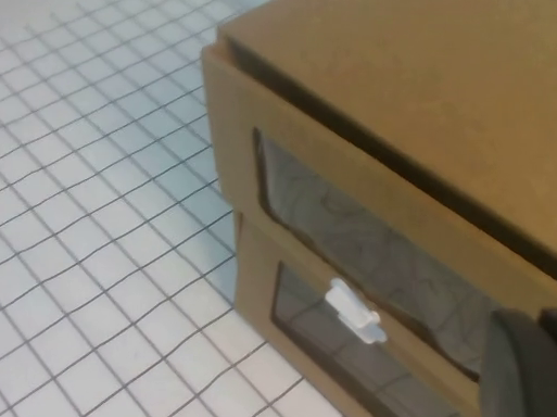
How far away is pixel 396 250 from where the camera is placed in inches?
14.12

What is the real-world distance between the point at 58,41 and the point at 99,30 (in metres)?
0.058

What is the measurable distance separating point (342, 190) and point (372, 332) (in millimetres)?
108

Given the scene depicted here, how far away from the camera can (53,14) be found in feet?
3.162

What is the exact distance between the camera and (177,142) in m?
0.764

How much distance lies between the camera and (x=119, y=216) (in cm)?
68.5

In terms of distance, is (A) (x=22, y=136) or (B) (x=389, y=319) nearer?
(B) (x=389, y=319)

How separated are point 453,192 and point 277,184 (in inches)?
5.41

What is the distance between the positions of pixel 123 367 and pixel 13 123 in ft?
1.249

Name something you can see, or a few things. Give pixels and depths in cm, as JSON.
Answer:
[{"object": "shoe box", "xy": [300, 126], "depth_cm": 36.5}]

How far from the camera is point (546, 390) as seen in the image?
0.074m

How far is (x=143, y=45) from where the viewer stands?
906 mm

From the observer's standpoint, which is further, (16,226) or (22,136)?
(22,136)

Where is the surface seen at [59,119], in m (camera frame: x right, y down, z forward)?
(-0.263, -0.106, 0.797)

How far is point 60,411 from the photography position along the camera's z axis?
21.16 inches

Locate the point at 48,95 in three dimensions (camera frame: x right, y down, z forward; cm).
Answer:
(-28.8, -14.2, 83.2)

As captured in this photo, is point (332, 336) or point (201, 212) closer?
point (332, 336)

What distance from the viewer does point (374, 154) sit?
345mm
